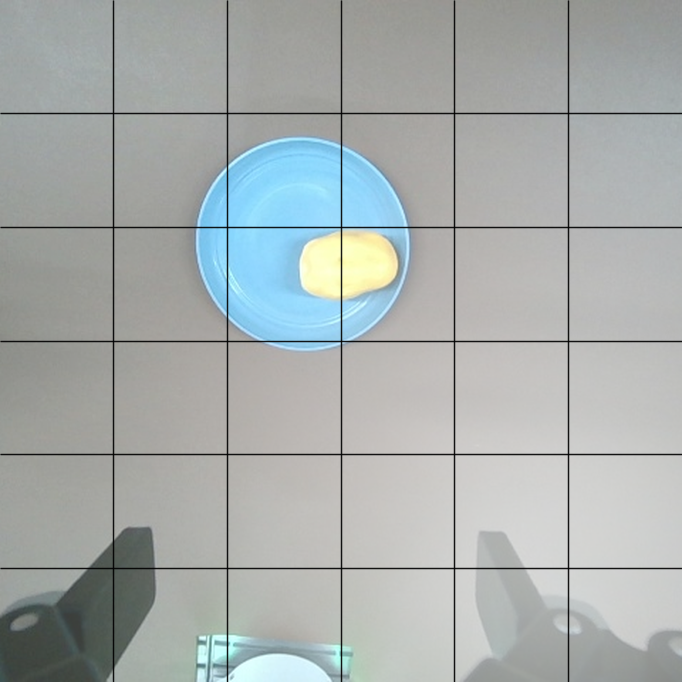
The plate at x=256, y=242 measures 8.0 inches across.
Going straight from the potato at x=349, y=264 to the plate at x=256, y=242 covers 4.1 inches.
